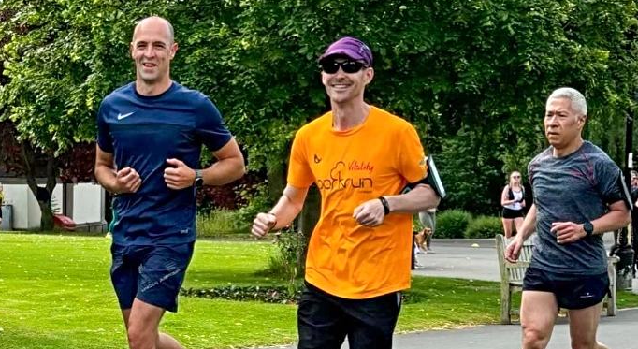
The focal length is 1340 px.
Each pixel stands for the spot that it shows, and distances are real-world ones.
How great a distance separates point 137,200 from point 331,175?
1.24m

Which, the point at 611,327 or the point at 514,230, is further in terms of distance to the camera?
the point at 514,230

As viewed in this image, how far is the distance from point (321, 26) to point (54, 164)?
115 ft

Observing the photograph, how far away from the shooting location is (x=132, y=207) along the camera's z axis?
23.1ft

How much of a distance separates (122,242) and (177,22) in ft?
32.6

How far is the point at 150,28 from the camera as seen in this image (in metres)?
7.10

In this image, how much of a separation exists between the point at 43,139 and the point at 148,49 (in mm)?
12081

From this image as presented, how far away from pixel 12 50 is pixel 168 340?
12.5 metres

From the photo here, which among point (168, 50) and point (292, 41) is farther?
point (292, 41)

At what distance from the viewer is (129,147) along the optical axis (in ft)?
23.2

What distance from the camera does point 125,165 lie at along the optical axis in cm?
709

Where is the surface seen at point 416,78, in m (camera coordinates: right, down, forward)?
(1.20, -1.18, 16.33)

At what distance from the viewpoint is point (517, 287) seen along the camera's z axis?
1526cm

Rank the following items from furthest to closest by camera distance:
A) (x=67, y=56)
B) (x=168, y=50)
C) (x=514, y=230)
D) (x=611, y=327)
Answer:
1. (x=514, y=230)
2. (x=67, y=56)
3. (x=611, y=327)
4. (x=168, y=50)

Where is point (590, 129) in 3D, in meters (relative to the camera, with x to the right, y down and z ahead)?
(5.45, -0.90, 26.79)

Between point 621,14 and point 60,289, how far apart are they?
819 centimetres

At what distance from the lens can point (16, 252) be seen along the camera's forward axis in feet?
89.1

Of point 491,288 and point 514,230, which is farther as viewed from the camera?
point 514,230

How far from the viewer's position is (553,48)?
1642 cm

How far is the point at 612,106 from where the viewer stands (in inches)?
678

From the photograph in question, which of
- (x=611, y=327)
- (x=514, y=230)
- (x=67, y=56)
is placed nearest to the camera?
(x=611, y=327)

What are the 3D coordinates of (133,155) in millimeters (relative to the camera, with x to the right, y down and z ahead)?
(-980, -99, 7049)

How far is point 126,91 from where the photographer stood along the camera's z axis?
7.24 m
